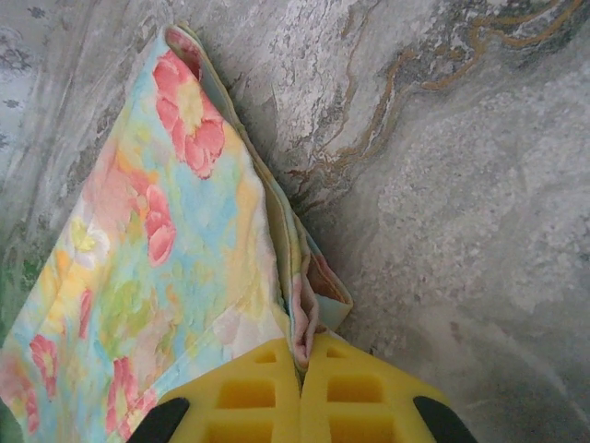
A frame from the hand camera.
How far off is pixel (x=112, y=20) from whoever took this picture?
It's about 26.6 cm away.
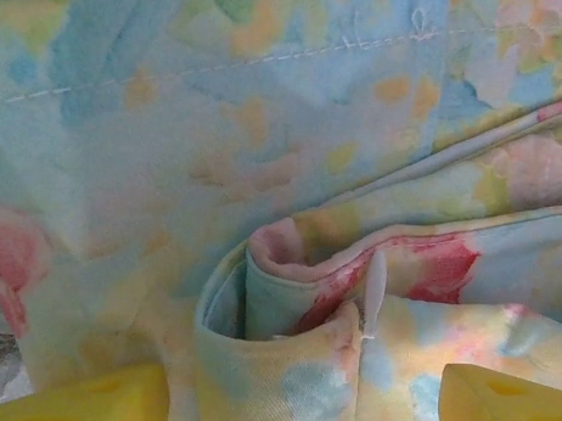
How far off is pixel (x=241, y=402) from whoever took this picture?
It's about 8.0 cm away.
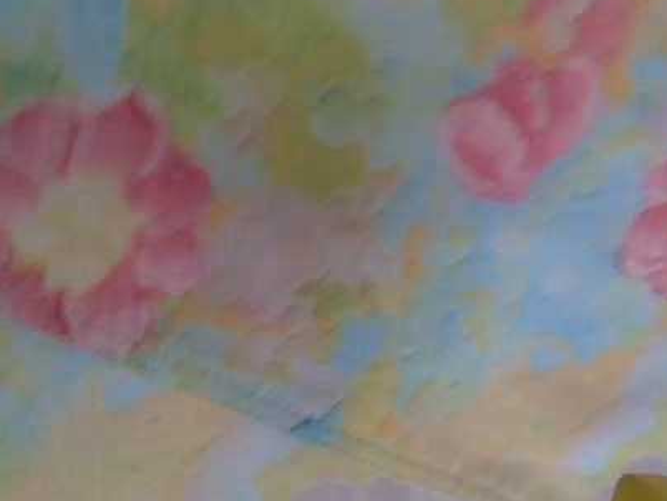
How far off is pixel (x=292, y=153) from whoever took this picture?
It's about 12.7 cm away.
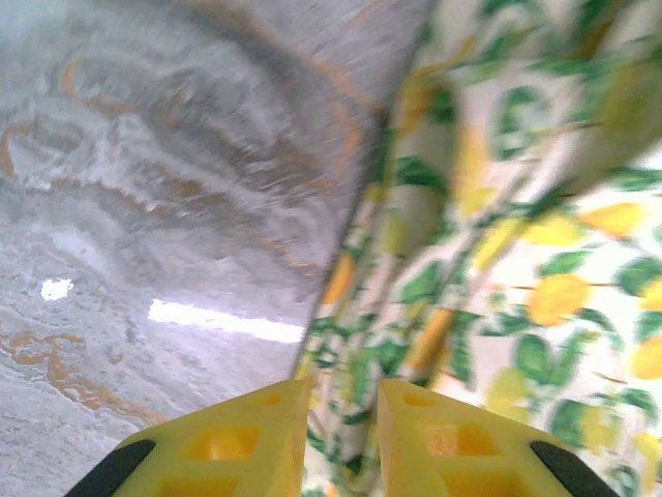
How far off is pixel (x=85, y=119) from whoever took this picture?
It's about 10.4 cm away.
